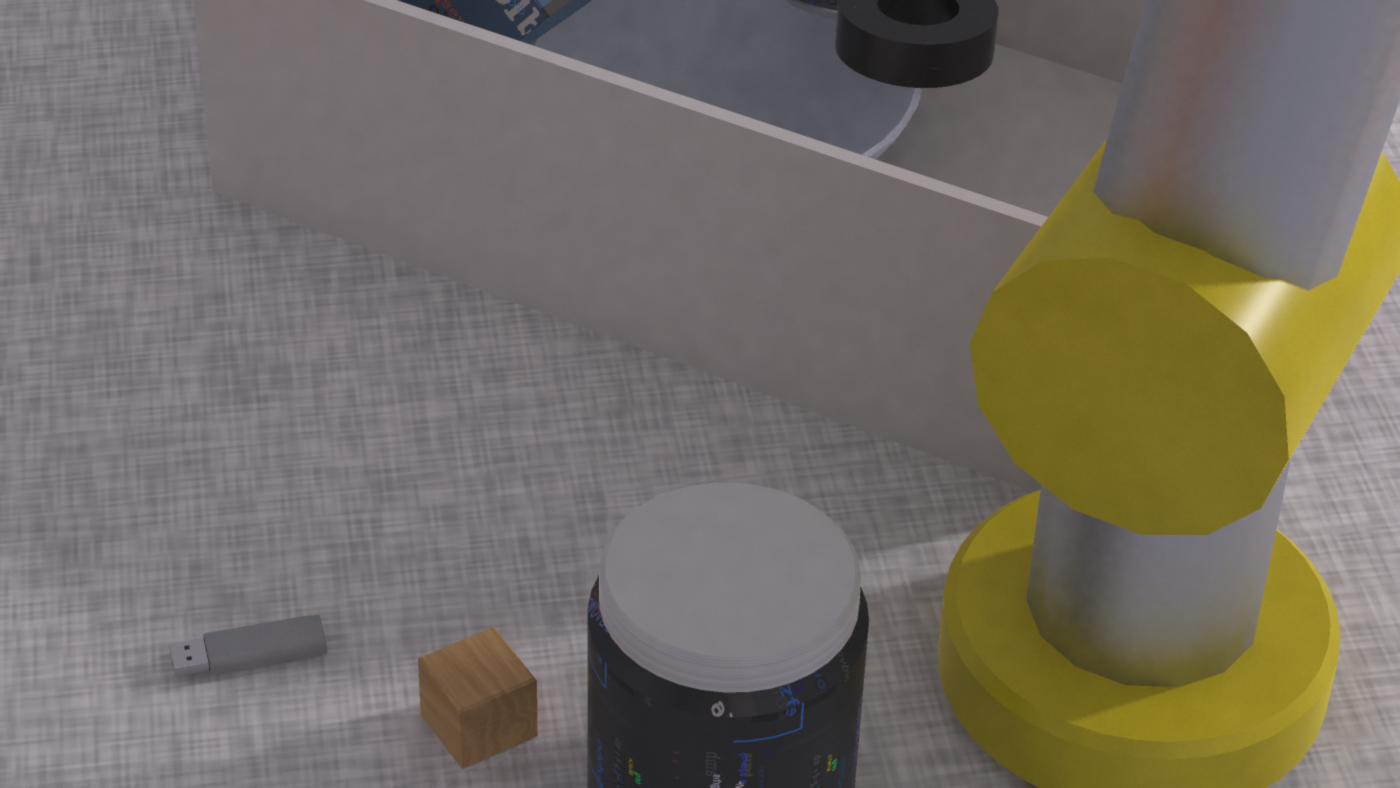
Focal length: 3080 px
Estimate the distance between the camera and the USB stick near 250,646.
The camera's distance to the USB stick near 250,646 comes out to 1050 millimetres.

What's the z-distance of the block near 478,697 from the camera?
The block near 478,697 sits 1007 millimetres from the camera.

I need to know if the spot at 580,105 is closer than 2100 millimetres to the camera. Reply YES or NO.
YES.

